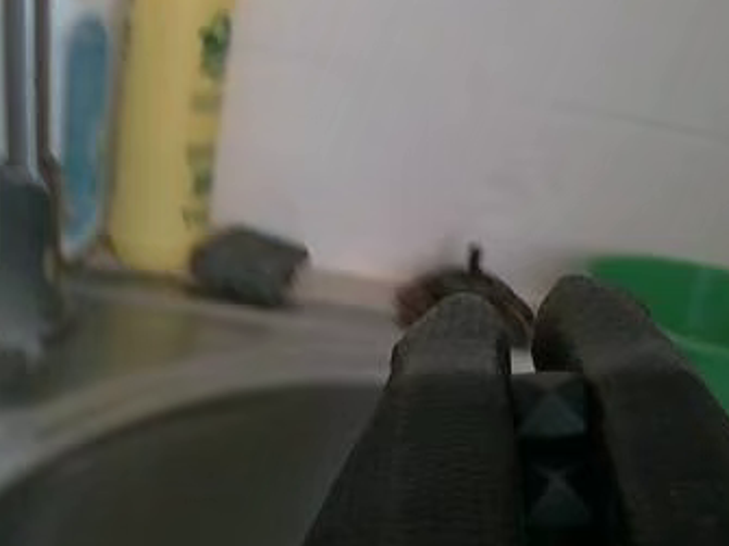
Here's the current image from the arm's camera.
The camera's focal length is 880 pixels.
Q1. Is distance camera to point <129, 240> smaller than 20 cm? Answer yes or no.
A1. No.

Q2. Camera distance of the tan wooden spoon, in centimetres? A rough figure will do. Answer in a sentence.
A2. I don't see a tan wooden spoon.

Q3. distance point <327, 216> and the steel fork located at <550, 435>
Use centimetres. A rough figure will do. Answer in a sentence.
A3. I'd need a view that shows the steel fork, and this one doesn't.

